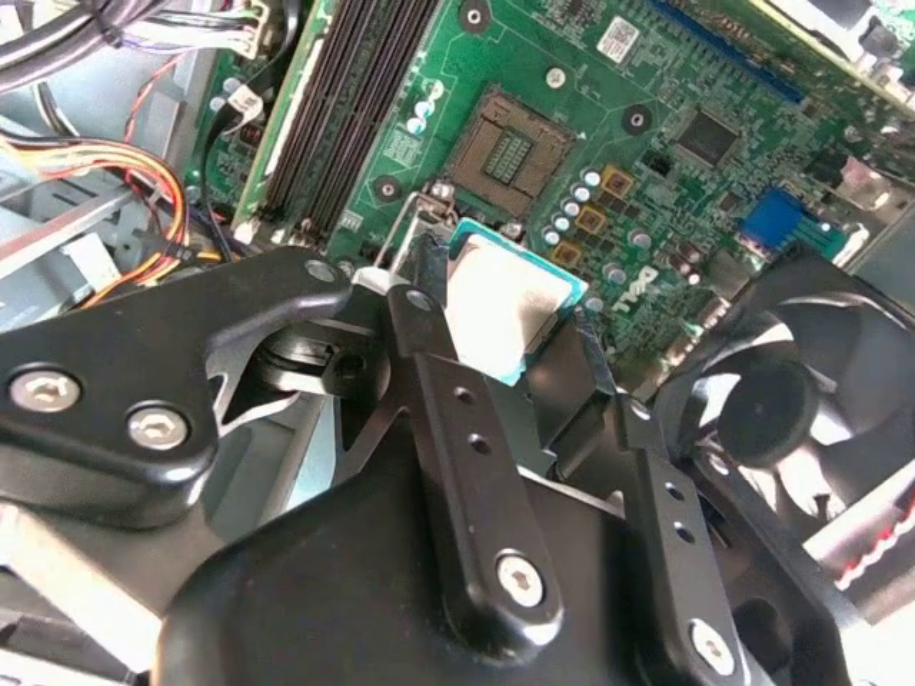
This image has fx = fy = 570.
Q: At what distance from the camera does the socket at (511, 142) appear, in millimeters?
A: It's roughly 232 mm from the lens.
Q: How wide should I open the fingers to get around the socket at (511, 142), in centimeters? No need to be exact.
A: Maybe 4 cm.
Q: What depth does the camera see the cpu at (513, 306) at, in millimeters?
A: Around 149 mm.
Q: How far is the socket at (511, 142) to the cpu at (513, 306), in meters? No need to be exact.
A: They're about 0.11 m apart.
